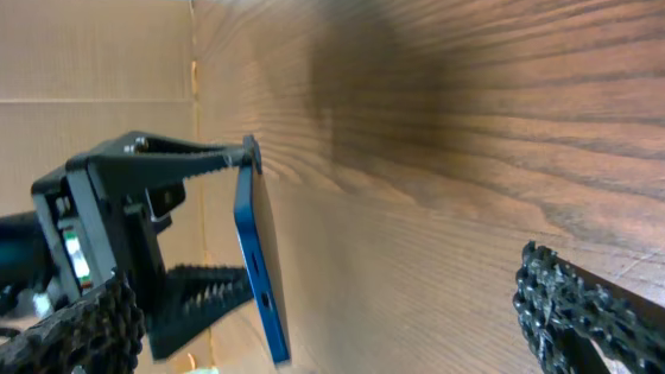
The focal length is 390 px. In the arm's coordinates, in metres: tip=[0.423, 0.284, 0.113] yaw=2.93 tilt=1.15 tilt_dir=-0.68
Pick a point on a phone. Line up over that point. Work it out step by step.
Phone: pixel (253, 217)
Where the gripper would land: (589, 249)
Offset right in the image ≈ -0.055 m
Offset up in the image ≈ 0.013 m
Image right, in the arm's axes = (cos(yaw), sin(yaw)) = (cos(2.93), sin(2.93)) = (-0.978, 0.210)
Image up, in the arm's axes = (-sin(yaw), cos(yaw)) = (-0.210, -0.978)
Move = offset right * image right + offset up * image up = -0.055 * (-0.978, 0.210) + 0.013 * (-0.210, -0.978) = (0.051, -0.024) m
New position = tip + move = (0.423, 0.284) + (0.051, -0.024) = (0.474, 0.260) m
Distance to move = sqrt(0.051^2 + (-0.024)^2) = 0.056 m
Lined up to begin with (within 0.02 m)? 0.056 >= 0.02, so no
